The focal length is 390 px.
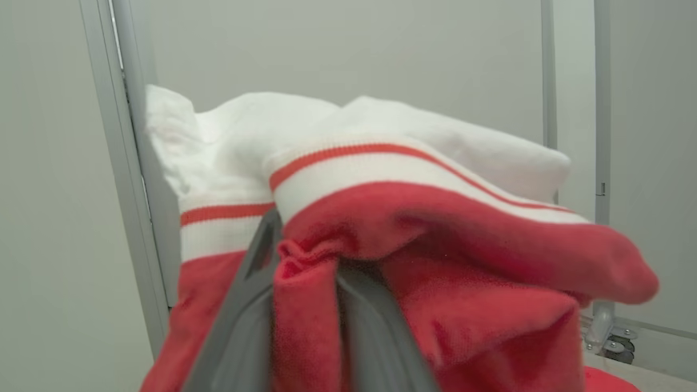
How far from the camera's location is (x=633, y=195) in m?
0.864

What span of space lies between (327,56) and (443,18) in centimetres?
27.2

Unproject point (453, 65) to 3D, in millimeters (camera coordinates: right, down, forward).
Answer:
(197, -248, 764)

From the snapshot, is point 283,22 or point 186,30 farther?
point 283,22

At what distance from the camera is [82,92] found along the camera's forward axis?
0.410 meters

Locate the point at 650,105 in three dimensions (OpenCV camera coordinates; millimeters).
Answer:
(602, -182, 817)

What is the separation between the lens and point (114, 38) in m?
0.435

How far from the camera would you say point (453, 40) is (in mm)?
756

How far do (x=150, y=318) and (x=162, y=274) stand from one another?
0.055 m

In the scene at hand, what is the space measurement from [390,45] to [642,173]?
601 millimetres

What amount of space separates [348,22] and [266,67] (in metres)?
0.168

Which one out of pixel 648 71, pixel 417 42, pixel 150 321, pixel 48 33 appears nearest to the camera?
pixel 48 33

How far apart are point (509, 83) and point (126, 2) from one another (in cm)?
73.8

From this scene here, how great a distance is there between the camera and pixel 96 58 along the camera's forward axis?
0.420 meters

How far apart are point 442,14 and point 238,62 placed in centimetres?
41.4

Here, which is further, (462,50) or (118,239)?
(462,50)

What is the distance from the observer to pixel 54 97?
15.41 inches

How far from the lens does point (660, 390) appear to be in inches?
19.47

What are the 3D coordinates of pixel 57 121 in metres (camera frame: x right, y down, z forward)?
(-0.313, -0.081, 0.395)

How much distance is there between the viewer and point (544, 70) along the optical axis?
917 mm

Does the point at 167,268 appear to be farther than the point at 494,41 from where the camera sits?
No

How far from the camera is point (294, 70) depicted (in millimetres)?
563

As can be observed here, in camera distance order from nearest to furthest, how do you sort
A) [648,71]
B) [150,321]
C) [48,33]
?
[48,33] < [150,321] < [648,71]
